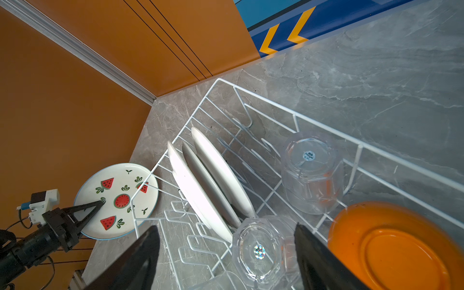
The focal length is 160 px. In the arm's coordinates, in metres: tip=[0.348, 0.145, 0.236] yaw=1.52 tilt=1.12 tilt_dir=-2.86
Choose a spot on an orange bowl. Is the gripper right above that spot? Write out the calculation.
Orange bowl: at (394, 249)
Spot straight below the gripper: (284, 238)
Gap right in the picture ≈ 0.091 m
Gap up in the picture ≈ -0.009 m
Picture right, in the arm's axes = (cos(yaw), sin(yaw)) = (cos(1.52), sin(1.52)) = (0.051, 0.999)
Picture up, in the arm's axes = (-sin(yaw), cos(yaw)) = (-0.999, 0.051)
Move = gap right * picture right + gap up * picture up = 0.091 * (0.051, 0.999) + (-0.009) * (-0.999, 0.051) = (0.014, 0.090) m
Target = tip + move = (0.348, 0.145) + (0.014, 0.090) = (0.362, 0.235) m
Length of the move = sqrt(0.014^2 + 0.090^2) = 0.091 m
Lined up (within 0.02 m)? 0.091 >= 0.02, so no
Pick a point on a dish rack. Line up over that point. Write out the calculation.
Dish rack: at (200, 254)
Spot straight below the gripper: (284, 238)
Gap right in the picture ≈ -0.215 m
Gap up in the picture ≈ -0.018 m
Picture right, in the arm's axes = (cos(yaw), sin(yaw)) = (cos(1.52), sin(1.52)) = (0.051, 0.999)
Picture up, in the arm's axes = (-sin(yaw), cos(yaw)) = (-0.999, 0.051)
Move = gap right * picture right + gap up * picture up = -0.215 * (0.051, 0.999) + (-0.018) * (-0.999, 0.051) = (0.007, -0.216) m
Target = tip + move = (0.348, 0.145) + (0.007, -0.216) = (0.355, -0.071) m
Length of the move = sqrt(0.007^2 + (-0.216)^2) = 0.216 m
Lined up already (within 0.02 m)? 0.216 >= 0.02, so no
